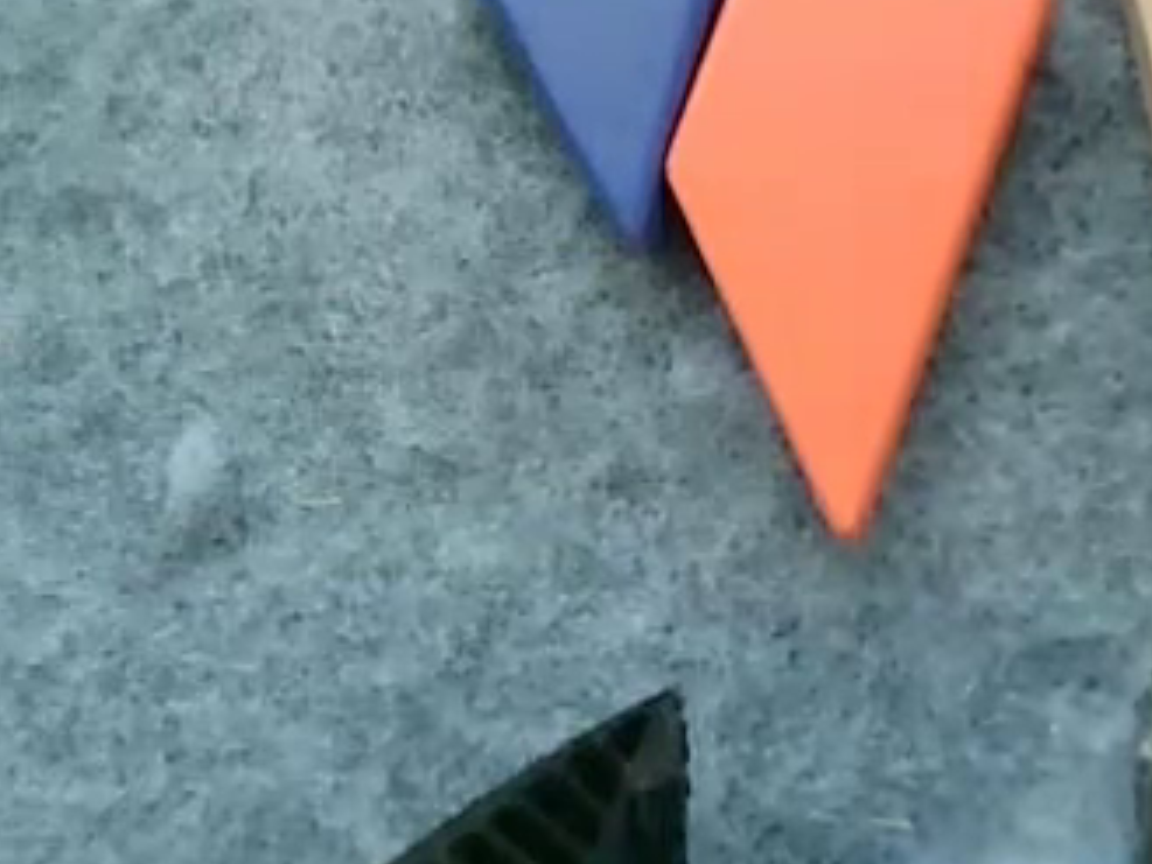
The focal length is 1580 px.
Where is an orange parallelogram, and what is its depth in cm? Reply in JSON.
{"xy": [863, 75], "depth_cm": 12.4}
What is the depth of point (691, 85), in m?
0.127
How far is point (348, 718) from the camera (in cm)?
13.7
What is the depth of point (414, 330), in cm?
13.9
